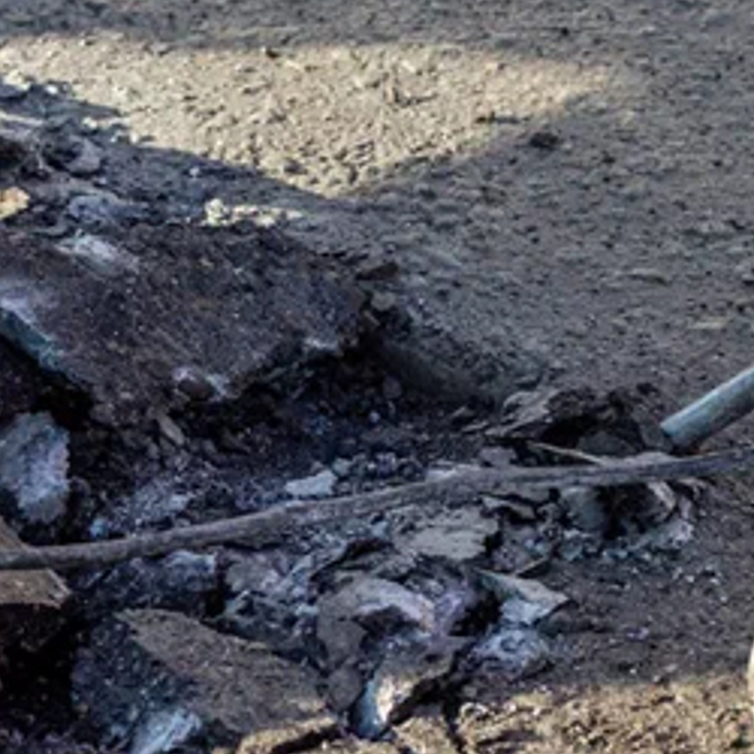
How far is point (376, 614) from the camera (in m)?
2.369
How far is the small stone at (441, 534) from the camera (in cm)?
248.0
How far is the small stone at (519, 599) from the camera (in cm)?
241.2
